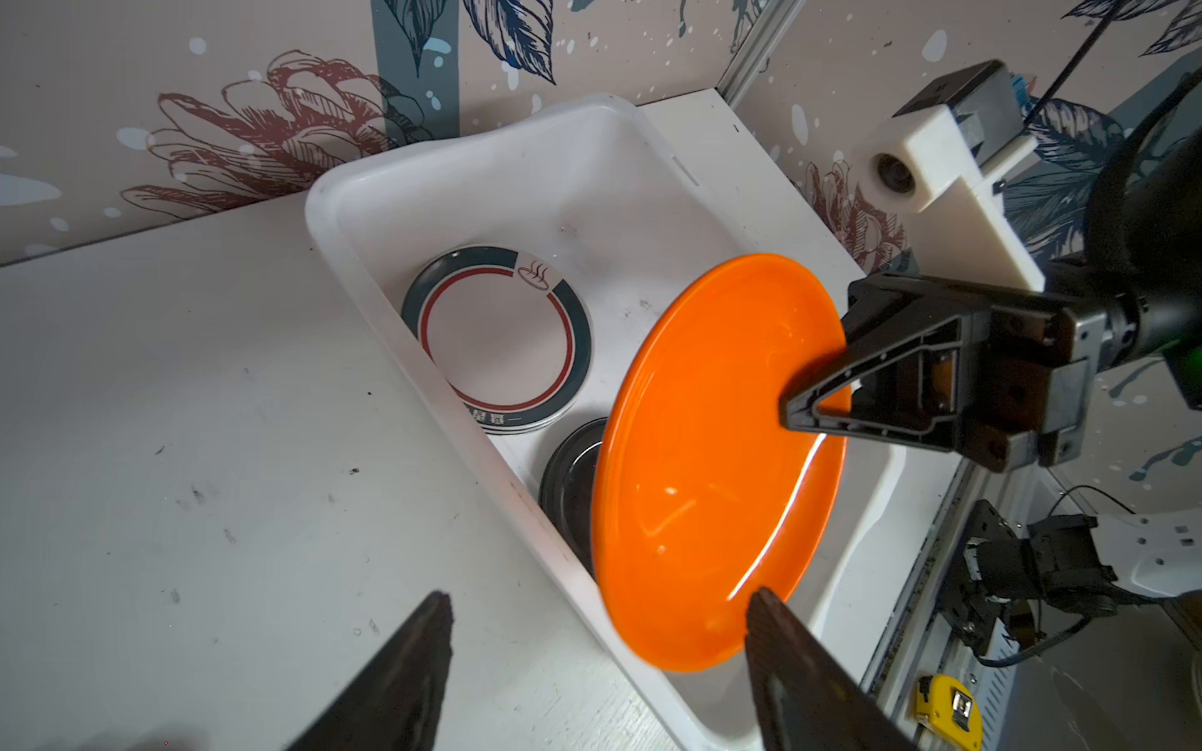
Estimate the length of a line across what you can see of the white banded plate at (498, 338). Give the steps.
Physical span ≈ 18.0 cm
Edges: (449, 252), (563, 409)
Span in pixels = sqrt((563 - 449)^2 + (409 - 252)^2) = 194 px
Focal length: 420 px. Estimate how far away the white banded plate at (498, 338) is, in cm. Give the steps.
Distance from the camera = focal length * physical span / span in pixels = 420 * 18.0 / 194 = 39.0 cm
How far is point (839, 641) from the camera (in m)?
0.44
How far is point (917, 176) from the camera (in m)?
0.17
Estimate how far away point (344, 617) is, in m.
0.31
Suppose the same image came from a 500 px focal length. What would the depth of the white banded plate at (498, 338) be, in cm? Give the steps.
Distance from the camera = focal length * physical span / span in pixels = 500 * 18.0 / 194 = 46.4 cm
